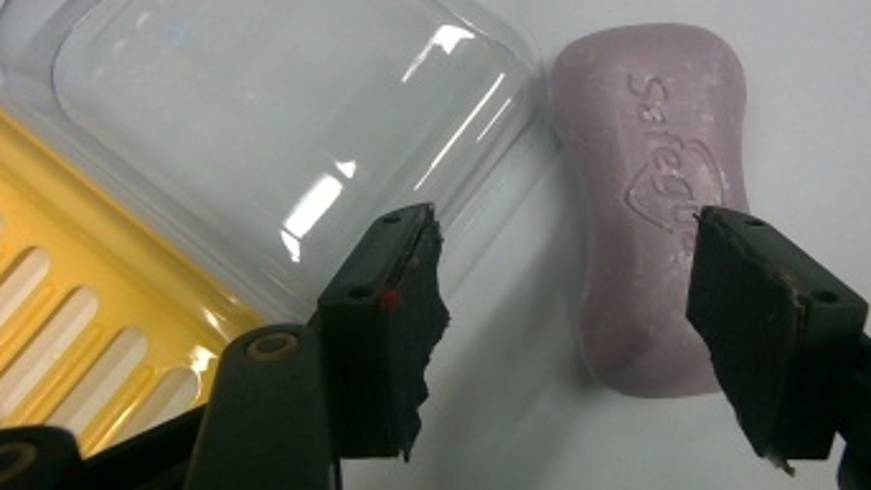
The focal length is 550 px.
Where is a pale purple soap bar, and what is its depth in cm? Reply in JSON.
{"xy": [648, 79], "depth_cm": 13.0}
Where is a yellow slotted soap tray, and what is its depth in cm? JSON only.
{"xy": [110, 323], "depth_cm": 14.1}
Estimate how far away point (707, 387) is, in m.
0.127
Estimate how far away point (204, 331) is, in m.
0.138
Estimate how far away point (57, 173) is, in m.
0.121
